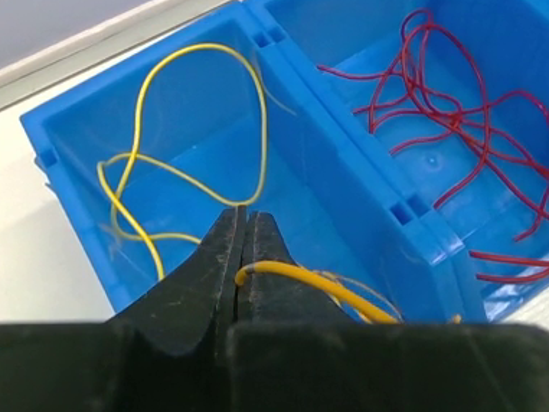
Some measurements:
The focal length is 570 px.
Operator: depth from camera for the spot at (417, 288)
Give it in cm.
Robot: 30.9cm.
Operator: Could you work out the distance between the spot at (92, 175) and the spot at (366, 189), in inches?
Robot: 6.9in.
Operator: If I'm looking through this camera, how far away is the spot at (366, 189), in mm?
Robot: 291mm.
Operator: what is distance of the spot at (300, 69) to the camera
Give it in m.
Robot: 0.325m.
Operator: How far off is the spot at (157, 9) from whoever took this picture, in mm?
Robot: 505mm.
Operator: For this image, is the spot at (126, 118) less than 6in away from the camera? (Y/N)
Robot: N.
